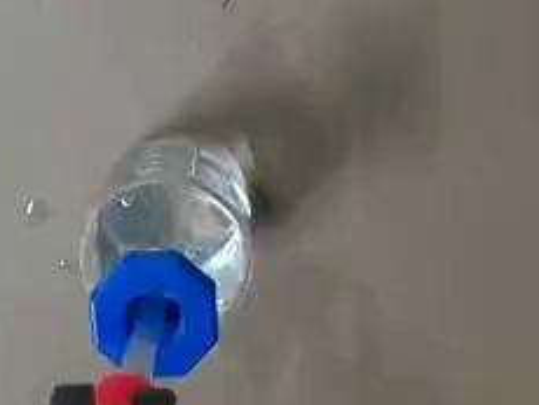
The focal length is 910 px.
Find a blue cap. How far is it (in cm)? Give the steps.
Location: (155, 279)
Opposite edges: (92, 313), (216, 313)
Apparent span = 216 - 92 = 124 px
Real span ~ 3.4 cm
Depth = focal length * real span / apparent span = 910 * 3.4 / 124 = 25.0 cm
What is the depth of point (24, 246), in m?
0.36
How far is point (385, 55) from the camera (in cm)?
33.3
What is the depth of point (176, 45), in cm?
33.5
